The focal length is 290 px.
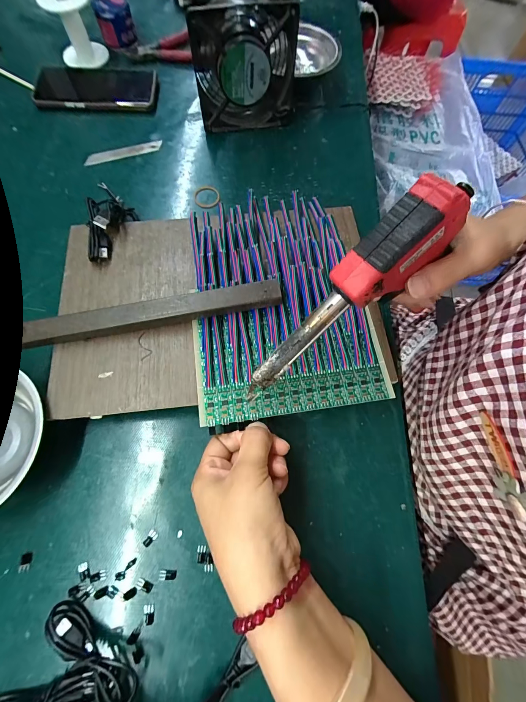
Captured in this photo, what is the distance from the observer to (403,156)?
0.80m

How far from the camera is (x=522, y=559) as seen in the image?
0.21 m

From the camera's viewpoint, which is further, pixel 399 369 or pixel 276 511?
pixel 399 369

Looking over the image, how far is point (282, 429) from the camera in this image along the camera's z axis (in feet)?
0.89

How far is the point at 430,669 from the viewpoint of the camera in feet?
0.69

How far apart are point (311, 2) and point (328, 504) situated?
822mm

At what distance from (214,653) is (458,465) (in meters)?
0.23

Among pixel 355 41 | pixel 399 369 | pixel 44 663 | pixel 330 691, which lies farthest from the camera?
pixel 355 41

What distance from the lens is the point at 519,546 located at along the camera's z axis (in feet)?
0.67

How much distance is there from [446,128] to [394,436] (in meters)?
1.08

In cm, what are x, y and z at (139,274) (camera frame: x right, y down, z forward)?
(-12.2, -7.5, 29.0)

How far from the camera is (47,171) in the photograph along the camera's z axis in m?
0.36

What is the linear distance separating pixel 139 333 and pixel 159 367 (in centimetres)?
3.9

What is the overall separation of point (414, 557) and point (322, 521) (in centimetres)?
7.6

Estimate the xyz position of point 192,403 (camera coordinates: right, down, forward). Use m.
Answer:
(-0.060, 0.045, 0.251)

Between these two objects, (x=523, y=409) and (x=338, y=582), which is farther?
(x=338, y=582)

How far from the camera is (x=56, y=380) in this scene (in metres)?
0.25

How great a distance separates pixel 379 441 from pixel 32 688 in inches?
12.51

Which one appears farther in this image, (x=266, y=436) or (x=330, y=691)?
(x=266, y=436)

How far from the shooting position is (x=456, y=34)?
1.22m

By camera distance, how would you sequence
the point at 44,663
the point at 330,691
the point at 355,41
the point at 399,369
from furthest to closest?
the point at 355,41
the point at 399,369
the point at 44,663
the point at 330,691

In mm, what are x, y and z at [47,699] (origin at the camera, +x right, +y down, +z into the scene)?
(-147, 237, 200)

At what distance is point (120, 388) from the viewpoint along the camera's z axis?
25.0cm
